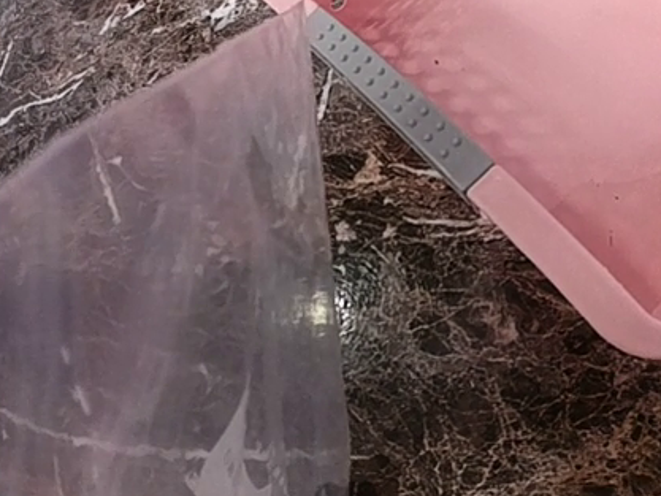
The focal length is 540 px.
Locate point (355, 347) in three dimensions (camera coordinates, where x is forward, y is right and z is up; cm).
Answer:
(21.7, 1.0, -4.0)

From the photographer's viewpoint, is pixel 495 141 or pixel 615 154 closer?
pixel 615 154

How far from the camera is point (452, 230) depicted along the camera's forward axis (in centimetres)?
21.2

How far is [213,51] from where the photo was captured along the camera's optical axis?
29.4 cm

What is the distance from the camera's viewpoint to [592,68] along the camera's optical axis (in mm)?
199

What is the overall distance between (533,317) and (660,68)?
0.12 m

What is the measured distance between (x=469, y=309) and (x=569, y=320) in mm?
38

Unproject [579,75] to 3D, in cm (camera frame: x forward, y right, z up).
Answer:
(20.1, 10.3, 7.1)

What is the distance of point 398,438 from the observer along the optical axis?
0.655ft

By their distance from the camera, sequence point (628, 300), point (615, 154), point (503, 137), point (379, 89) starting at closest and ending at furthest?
point (628, 300), point (379, 89), point (615, 154), point (503, 137)

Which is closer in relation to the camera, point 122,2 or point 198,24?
point 198,24

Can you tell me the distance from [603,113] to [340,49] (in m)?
0.12

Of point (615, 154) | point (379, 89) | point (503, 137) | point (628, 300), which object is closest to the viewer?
point (628, 300)

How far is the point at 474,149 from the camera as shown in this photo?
12.8cm

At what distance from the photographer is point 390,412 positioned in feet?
0.67

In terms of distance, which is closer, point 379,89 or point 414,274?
point 379,89

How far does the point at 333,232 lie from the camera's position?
233 mm

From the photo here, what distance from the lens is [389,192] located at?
22.7 centimetres

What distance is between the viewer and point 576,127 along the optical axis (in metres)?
0.20

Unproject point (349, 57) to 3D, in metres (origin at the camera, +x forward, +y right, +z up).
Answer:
(0.149, 0.005, 0.054)

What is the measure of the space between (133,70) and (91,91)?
4.1 cm

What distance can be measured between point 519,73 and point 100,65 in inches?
10.96
